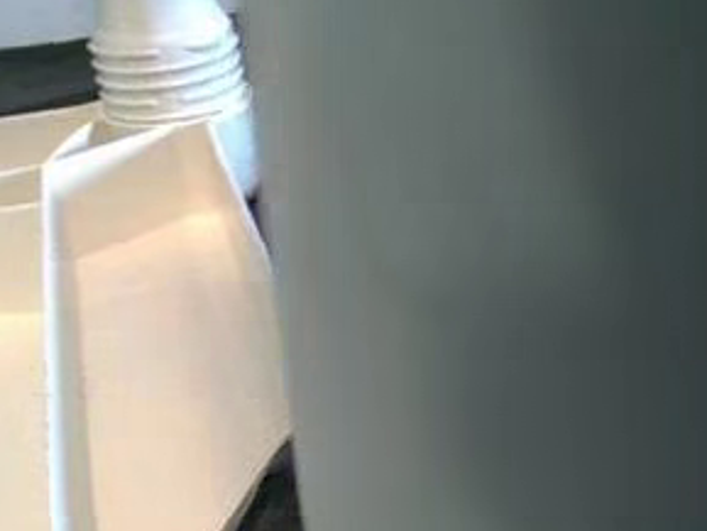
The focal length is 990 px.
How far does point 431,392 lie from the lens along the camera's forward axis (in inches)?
2.39

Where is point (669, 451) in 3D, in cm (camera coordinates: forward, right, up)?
(5.3, 1.7, -1.0)

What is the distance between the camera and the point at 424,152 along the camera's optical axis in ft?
0.197

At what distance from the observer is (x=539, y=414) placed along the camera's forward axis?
0.057m

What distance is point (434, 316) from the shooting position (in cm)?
6.1

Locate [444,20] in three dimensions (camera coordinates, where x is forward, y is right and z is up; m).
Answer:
(0.058, 0.005, 0.014)

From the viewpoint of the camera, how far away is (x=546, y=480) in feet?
0.187

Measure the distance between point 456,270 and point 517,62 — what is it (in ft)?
0.041

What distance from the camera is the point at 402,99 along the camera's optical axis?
0.203 ft

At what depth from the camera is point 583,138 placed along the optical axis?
2.04 inches

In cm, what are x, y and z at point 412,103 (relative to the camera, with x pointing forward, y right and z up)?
(6.1, 0.4, 1.0)

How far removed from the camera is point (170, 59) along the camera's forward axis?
0.371m

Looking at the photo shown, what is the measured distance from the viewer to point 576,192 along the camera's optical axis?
0.053 meters
